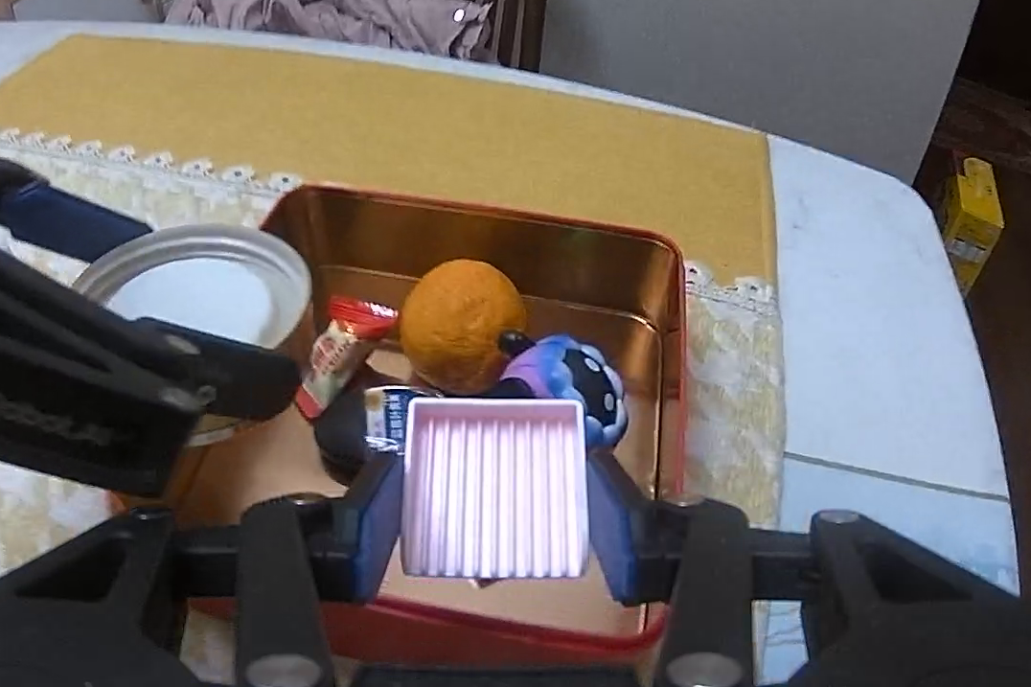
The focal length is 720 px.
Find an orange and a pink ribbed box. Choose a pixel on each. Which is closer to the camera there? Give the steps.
Orange: at (456, 311), depth ≈ 27.5 cm
Pink ribbed box: at (493, 497), depth ≈ 14.8 cm
Depths: 14.8 < 27.5
Closer to the camera: pink ribbed box
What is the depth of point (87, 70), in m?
0.545
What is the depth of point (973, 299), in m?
1.443
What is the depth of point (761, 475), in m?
0.287
